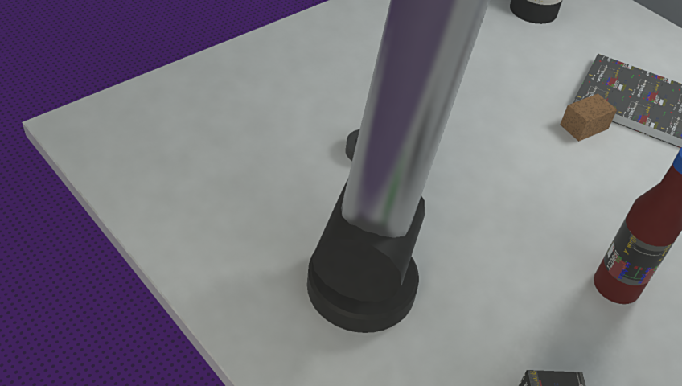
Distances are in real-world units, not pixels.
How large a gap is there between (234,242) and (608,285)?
0.470 m

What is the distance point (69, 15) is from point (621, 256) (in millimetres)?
2076

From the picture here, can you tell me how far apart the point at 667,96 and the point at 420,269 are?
55.9cm

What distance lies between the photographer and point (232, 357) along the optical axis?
85.1cm

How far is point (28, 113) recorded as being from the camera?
6.982ft

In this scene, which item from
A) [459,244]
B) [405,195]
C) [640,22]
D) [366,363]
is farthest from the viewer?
[640,22]

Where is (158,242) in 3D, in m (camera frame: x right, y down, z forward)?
(-0.229, 0.062, 0.953)

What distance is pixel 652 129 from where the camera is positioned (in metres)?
1.166

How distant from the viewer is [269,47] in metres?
1.246

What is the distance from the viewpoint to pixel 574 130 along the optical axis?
1.151 meters

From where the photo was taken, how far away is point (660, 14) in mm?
1413

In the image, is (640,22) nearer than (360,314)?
No

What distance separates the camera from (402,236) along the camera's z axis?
2.676 feet

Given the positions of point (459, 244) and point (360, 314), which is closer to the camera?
point (360, 314)

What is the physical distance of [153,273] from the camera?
919mm

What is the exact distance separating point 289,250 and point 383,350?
0.180m

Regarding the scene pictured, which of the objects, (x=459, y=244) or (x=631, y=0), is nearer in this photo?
(x=459, y=244)

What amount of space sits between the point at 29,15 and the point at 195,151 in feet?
5.465

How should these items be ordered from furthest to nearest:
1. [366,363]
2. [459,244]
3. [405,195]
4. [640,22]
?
[640,22]
[459,244]
[366,363]
[405,195]

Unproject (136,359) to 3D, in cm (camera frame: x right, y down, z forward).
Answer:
(-44.2, 36.0, 163.6)

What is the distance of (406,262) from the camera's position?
2.697ft

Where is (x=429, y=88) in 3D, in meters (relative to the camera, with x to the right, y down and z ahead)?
(0.076, -0.089, 0.647)

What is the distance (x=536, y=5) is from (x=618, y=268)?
0.597 m
